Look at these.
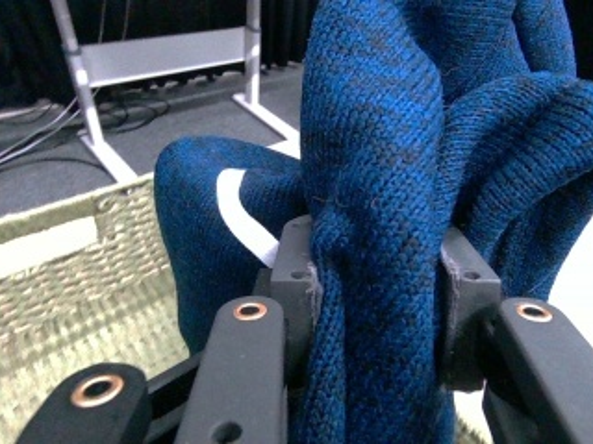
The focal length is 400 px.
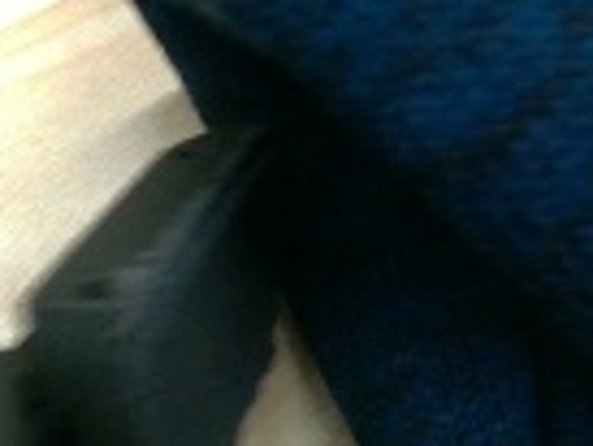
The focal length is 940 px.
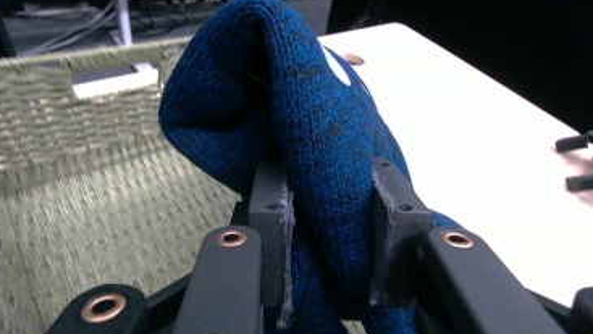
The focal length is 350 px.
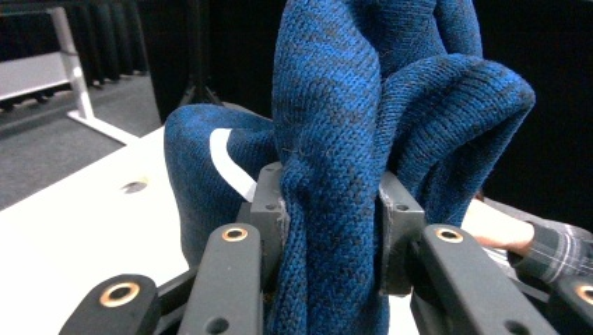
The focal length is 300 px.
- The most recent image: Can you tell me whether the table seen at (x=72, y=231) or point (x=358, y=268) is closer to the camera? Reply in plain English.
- It's point (x=358, y=268).
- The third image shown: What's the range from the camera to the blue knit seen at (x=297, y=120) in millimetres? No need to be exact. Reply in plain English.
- 85 mm.
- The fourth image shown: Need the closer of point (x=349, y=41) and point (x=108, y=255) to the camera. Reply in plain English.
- Pretty sure it's point (x=349, y=41).
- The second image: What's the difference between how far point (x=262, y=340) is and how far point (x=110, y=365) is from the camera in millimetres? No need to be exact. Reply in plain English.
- Point (x=262, y=340) is farther by 23 mm.
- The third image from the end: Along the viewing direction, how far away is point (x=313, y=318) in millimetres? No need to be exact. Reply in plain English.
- Estimated at 92 mm.
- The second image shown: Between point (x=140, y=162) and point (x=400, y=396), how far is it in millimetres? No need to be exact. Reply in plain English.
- They're about 48 mm apart.
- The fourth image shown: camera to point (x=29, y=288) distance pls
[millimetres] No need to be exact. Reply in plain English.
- About 324 mm.
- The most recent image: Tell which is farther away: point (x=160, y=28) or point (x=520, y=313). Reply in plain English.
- Point (x=160, y=28).
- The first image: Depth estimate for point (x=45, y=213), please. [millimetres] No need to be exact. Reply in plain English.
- About 306 mm from the camera.
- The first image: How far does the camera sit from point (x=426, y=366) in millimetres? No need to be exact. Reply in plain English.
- 76 mm, roughly.
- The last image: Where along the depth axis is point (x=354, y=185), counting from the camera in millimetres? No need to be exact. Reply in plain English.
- 76 mm or so.
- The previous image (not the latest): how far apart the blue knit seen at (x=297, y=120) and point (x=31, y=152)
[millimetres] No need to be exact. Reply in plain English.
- Straight line: 365 mm.
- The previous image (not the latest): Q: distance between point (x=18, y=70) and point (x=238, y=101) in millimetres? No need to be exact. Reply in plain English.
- Approximately 282 mm.
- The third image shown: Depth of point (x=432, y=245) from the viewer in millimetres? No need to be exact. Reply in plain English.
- It's about 70 mm away.
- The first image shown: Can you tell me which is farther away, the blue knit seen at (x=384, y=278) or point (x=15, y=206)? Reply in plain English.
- Point (x=15, y=206) lies farther out.
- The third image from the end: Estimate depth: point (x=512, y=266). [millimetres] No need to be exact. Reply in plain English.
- Around 74 mm.
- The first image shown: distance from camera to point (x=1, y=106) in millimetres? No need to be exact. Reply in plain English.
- The camera is 1863 mm from point (x=1, y=106).
